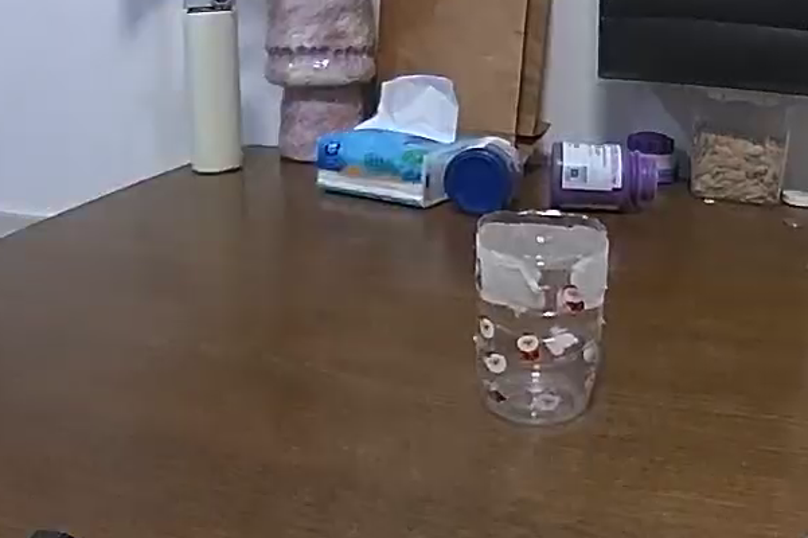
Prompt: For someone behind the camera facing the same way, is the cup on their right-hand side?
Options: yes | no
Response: yes

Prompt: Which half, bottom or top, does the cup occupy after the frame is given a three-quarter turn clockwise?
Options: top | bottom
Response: top

